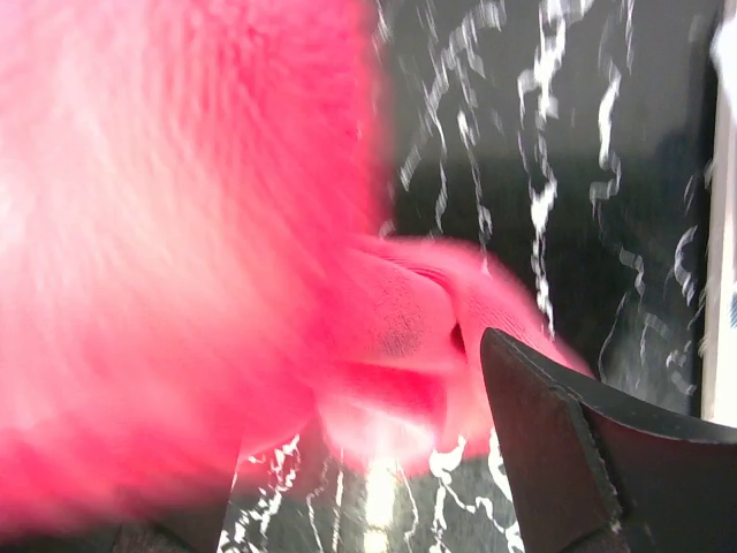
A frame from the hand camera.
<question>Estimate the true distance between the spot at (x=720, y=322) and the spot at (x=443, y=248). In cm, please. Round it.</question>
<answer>16cm</answer>
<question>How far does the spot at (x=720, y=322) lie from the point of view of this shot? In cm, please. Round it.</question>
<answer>22cm</answer>
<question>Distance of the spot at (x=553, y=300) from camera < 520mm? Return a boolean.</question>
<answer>true</answer>
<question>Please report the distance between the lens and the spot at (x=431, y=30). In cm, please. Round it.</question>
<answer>34cm</answer>
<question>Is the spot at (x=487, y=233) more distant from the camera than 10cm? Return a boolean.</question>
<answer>true</answer>
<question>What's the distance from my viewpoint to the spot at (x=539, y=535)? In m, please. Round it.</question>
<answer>0.10m</answer>
